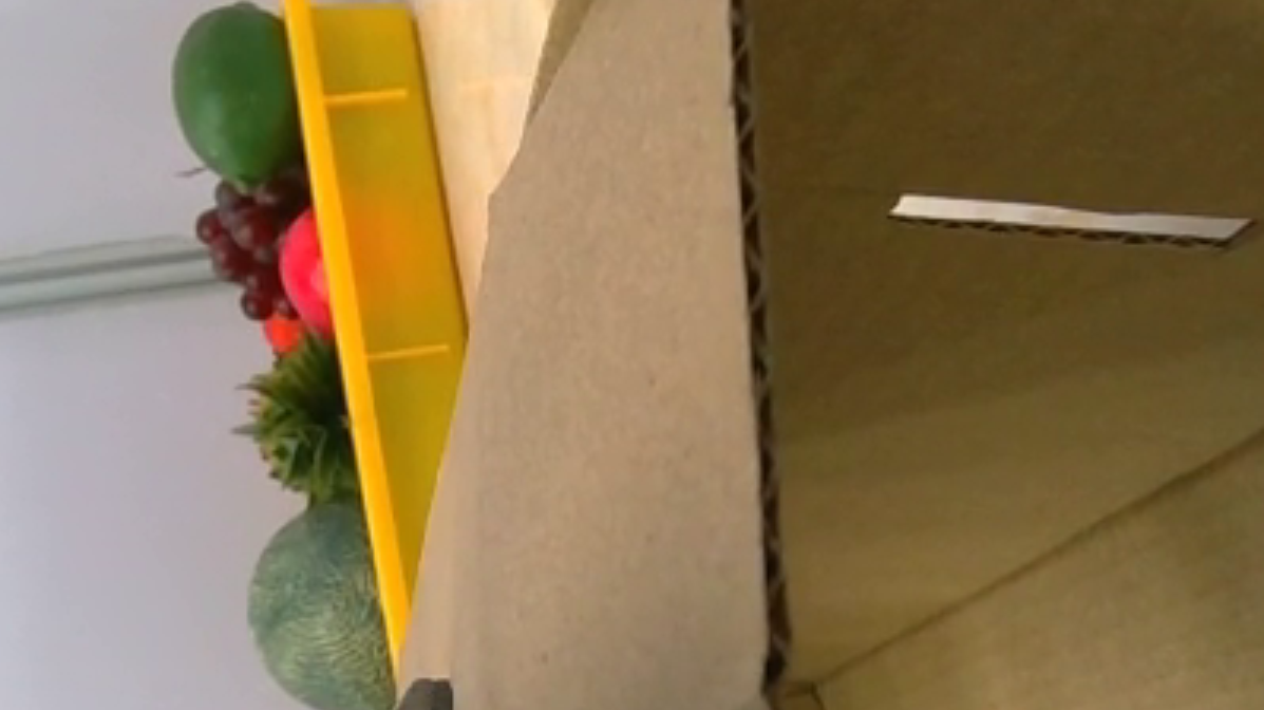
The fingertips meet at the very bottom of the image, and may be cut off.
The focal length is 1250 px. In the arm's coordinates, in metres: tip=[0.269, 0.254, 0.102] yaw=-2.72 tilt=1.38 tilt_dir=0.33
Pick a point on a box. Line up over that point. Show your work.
Box: pixel (1104, 505)
Where the gripper would land: (1148, 600)
Error right in the picture: about -0.012 m
Error up in the picture: about 0.007 m
Picture right, in the arm's axes = (cos(yaw), sin(yaw)) = (cos(-2.72), sin(-2.72)) = (-0.912, -0.409)
Picture up, in the arm's axes = (-sin(yaw), cos(yaw)) = (0.409, -0.912)
Move = error right * picture right + error up * picture up = -0.012 * (-0.912, -0.409) + 0.007 * (0.409, -0.912) = (0.014, -0.001) m
New position = tip + move = (0.269, 0.254) + (0.014, -0.001) = (0.283, 0.253) m
Distance to move = sqrt(0.014^2 + (-0.001)^2) = 0.014 m
Lined up to begin with (within 0.02 m)? 0.014 < 0.02, so yes
